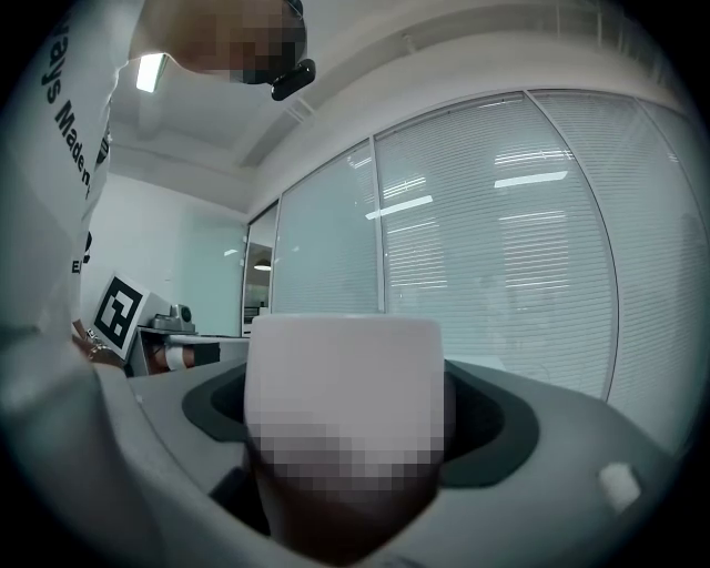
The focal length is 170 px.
Say the depth of the spot at 233,219. I need it in m. Reply in plain English.
Answer:
Roughly 2.22 m from the viewpoint.
quick check: the spot at 294,275 or the spot at 263,208 closer to cam? Reply in plain English.
Answer:
Pretty sure it's the spot at 294,275.
Distance from the spot at 233,219 to the spot at 223,284? I need it in m. Reply in plain English.
Answer:
It comes to 1.04 m.
the spot at 220,300 further from lens than the spot at 252,199
Answer:
no
If I'm looking through this camera, how far away is the spot at 223,284? I need it in m. Reply in plain English.
Answer:
Approximately 2.09 m.
Checking: how far is the spot at 256,140 from my camera right now? I need it in m. Reply in plain English.
Answer:
Close to 1.95 m.
Estimate the true distance between the spot at 256,140 and the spot at 294,275. I need it in m. Reply in plain English.
Answer:
Around 2.47 m.
